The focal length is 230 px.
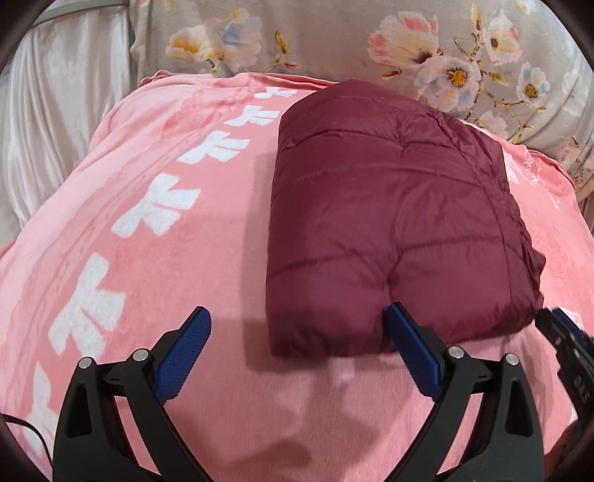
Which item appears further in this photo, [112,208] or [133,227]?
[112,208]

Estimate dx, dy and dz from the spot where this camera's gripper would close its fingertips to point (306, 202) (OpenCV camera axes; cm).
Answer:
(0.6, -5.7, 0.3)

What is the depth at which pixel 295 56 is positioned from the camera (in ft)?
1.46

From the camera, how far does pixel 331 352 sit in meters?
0.11

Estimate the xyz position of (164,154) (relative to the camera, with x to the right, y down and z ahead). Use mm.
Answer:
(-217, -140, 311)

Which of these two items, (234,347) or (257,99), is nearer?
(234,347)

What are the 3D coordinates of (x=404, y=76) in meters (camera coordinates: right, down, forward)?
(0.271, -0.415, 0.418)

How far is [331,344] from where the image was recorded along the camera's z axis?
10.3cm

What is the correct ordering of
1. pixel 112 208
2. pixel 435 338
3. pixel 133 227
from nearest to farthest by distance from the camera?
pixel 435 338, pixel 133 227, pixel 112 208

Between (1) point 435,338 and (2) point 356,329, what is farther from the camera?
(2) point 356,329

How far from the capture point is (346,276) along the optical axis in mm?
108

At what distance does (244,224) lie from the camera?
21.1 cm

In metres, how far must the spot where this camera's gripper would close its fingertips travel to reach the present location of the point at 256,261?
0.06

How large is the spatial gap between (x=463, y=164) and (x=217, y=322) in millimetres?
237

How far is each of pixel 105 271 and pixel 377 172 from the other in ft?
0.82

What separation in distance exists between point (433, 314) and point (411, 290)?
18 millimetres

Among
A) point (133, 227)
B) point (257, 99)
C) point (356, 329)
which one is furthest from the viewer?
point (257, 99)

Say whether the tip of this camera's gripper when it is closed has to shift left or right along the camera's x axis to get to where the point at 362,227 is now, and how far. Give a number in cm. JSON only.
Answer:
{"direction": "right", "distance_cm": 3.5}

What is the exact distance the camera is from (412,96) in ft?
1.53

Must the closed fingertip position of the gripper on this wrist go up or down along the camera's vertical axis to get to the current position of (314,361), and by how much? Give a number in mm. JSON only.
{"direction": "down", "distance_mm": 43}

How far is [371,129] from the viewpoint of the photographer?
165 mm

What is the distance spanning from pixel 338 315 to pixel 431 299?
4.9cm

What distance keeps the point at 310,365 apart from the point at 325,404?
0.03 meters

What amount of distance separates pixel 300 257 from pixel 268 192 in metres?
0.15

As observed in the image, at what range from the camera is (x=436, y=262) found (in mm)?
104

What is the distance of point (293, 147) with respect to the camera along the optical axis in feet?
0.58

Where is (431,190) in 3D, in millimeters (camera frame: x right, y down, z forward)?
(87, -32, 126)
